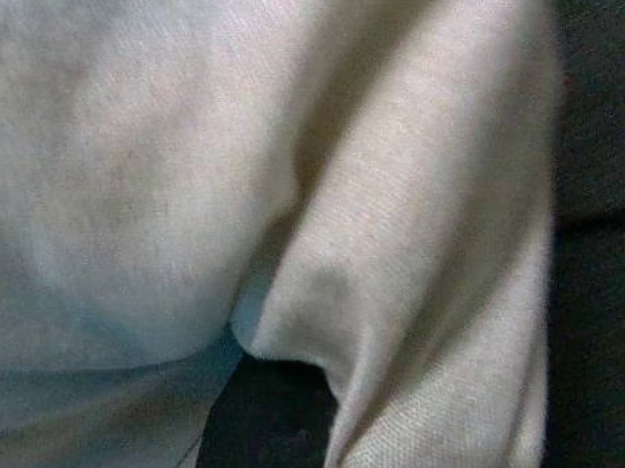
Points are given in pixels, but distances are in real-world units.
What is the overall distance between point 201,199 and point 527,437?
4.3 cm

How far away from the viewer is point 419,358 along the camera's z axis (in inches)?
2.36

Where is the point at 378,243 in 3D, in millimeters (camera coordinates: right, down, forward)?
(7, 1, 56)

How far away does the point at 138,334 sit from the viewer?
2.50 inches

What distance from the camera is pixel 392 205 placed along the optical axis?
5.6 cm

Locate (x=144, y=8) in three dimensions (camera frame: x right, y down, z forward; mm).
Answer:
(-18, -23, 57)

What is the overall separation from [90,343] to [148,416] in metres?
0.023

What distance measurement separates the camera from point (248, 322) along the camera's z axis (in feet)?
0.206

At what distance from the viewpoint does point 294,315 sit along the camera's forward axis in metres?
0.060

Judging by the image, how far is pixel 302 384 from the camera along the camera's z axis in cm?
6.3

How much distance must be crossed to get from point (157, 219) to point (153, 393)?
3.3 cm

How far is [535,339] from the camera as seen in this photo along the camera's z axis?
0.198 feet

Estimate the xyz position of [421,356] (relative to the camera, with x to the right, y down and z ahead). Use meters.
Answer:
(0.012, 0.013, 0.060)

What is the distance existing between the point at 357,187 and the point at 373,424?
1.00 inches

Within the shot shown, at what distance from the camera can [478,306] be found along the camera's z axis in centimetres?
6.0

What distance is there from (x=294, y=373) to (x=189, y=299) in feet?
0.050

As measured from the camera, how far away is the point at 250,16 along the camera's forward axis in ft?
0.186
